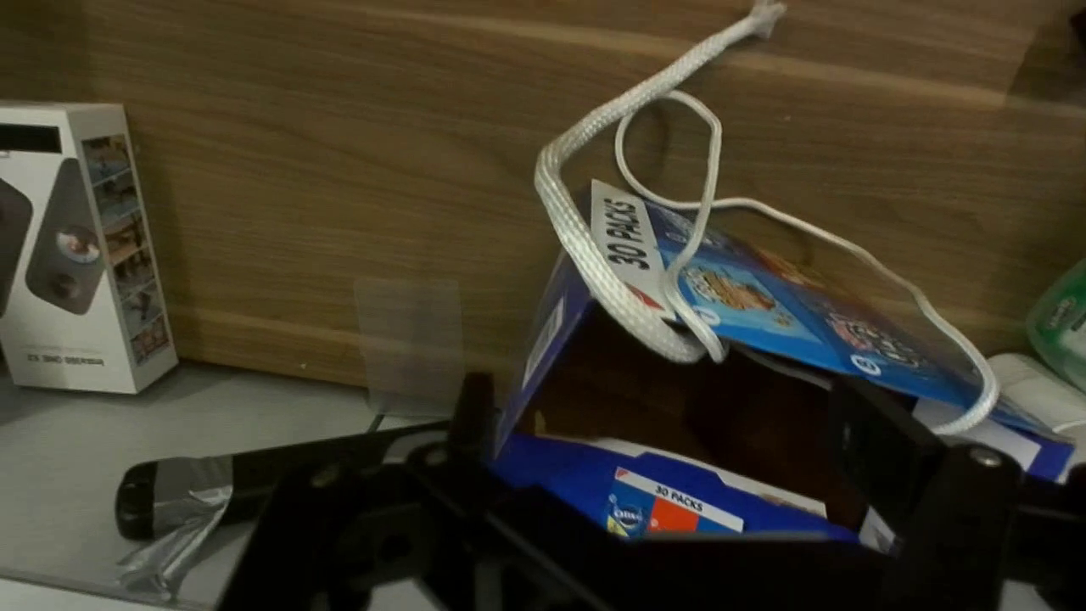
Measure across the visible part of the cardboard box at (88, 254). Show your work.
Real size ≈ 23.4 cm
Edges: (88, 103), (88, 389)
Size in pixels = 389 - 103 = 286 px
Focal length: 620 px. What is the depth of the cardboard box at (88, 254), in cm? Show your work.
Depth = focal length · real size / size in pixels = 620 · 23.4 / 286 = 50.7 cm
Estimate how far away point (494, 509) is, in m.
0.092
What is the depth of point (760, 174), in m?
0.473
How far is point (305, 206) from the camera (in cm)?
52.0
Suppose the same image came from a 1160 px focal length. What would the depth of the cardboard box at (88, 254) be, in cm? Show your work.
Depth = focal length · real size / size in pixels = 1160 · 23.4 / 286 = 94.9 cm
